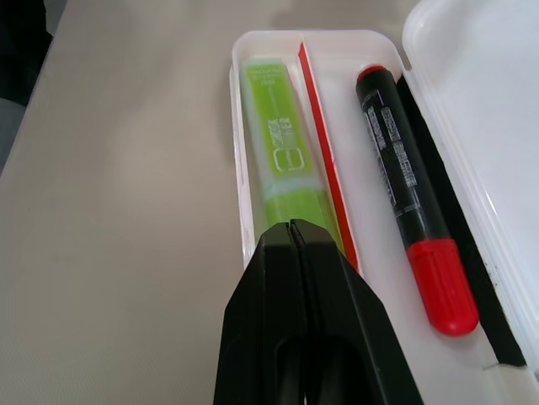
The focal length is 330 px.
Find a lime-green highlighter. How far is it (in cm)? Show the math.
Pixel: (295, 194)
Edges: (256, 165), (311, 151)
Size in the image = sqrt((311 - 256)^2 + (165 - 151)^2) = 57 px
Real size: about 2.5 cm
Distance from the camera = focal length * real size / size in the image = 330 * 2.5 / 57 = 14.5 cm
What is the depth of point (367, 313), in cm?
6.2
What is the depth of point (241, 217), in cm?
14.4
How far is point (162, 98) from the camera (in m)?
0.171
